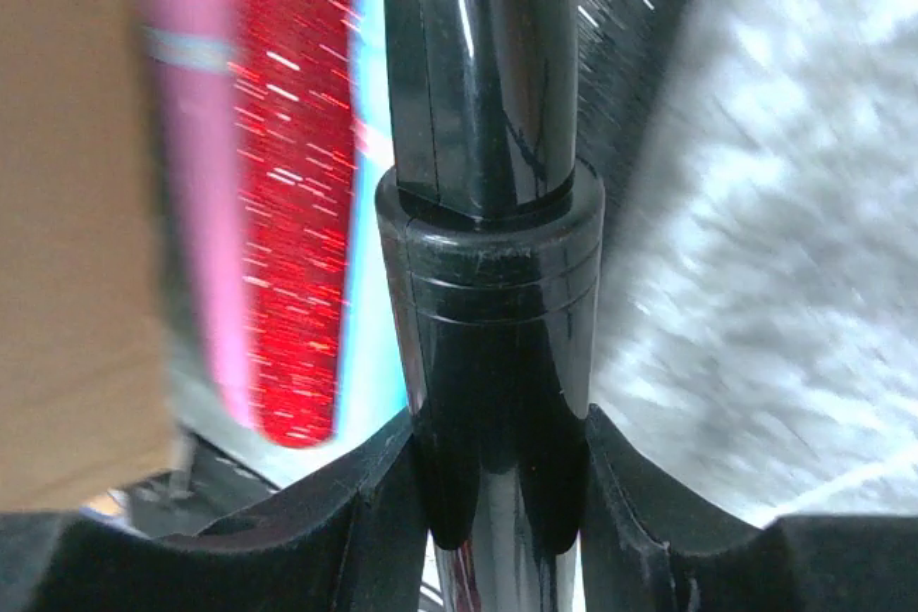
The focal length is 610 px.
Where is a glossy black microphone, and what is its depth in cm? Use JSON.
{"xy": [491, 196], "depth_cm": 7.8}
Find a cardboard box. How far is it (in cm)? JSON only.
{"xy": [43, 372], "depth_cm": 18.5}
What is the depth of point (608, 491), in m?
0.089
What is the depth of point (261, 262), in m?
0.211
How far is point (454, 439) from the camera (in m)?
0.099
